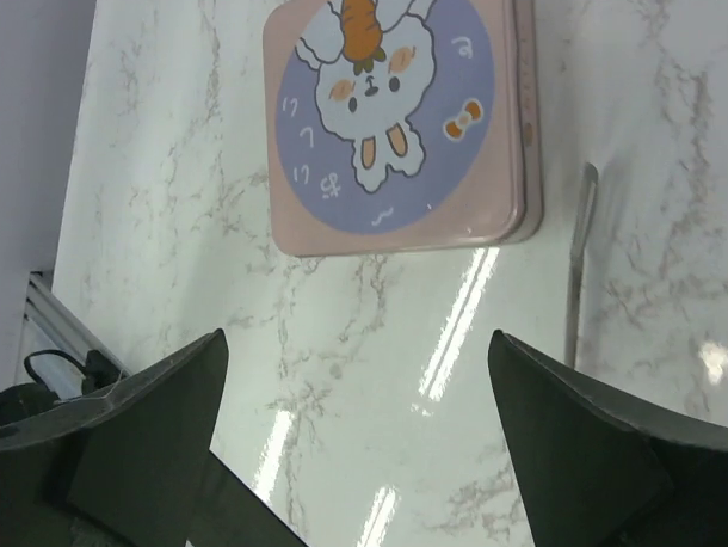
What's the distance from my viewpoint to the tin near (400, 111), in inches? Maybe 11.2 inches.
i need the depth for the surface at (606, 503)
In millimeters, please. 79 millimeters from the camera.
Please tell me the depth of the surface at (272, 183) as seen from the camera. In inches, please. The depth is 13.7 inches.
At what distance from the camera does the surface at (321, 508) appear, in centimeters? Estimated at 41.1 centimeters.
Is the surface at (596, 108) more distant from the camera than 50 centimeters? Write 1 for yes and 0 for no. 0
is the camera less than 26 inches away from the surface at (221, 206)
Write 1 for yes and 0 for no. 1
